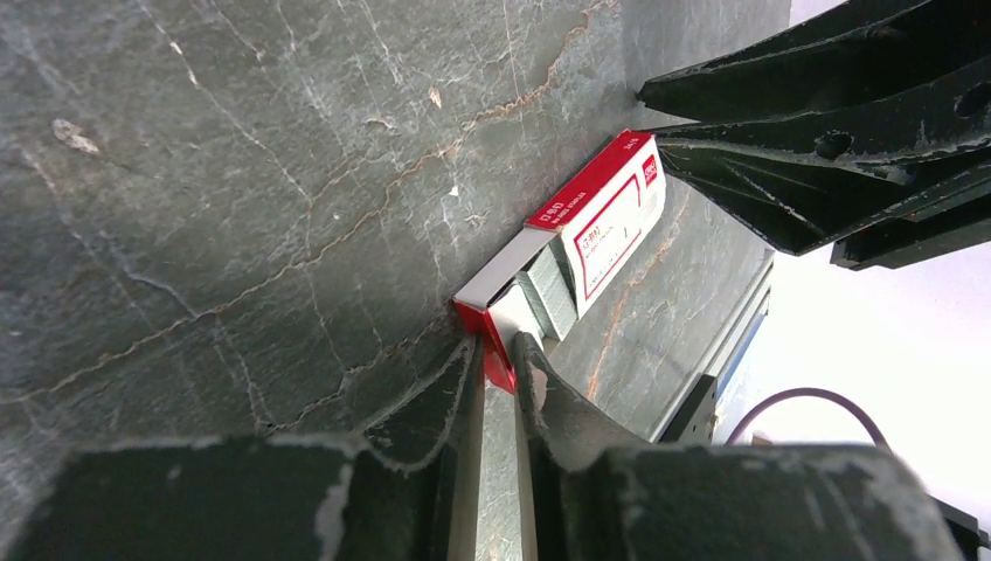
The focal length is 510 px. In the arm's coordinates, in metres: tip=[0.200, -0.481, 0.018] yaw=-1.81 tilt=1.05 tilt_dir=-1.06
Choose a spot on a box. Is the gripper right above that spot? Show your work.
Box: at (580, 239)
Spot straight below the gripper: (475, 339)
Gap right in the picture ≈ 0.030 m
Gap up in the picture ≈ 0.028 m
Picture right, in the arm's axes = (cos(yaw), sin(yaw)) = (cos(-1.81), sin(-1.81)) = (-0.237, -0.972)
Picture up, in the arm's axes = (-sin(yaw), cos(yaw)) = (0.972, -0.237)
Move = gap right × picture right + gap up × picture up = 0.030 × (-0.237, -0.972) + 0.028 × (0.972, -0.237) = (0.020, -0.036) m
Target = tip + move = (0.200, -0.481) + (0.020, -0.036) = (0.220, -0.517) m
Length of the move = √(0.020² + (-0.036)²) = 0.041 m
Lined up (within 0.02 m)? 0.041 ≥ 0.02, so no
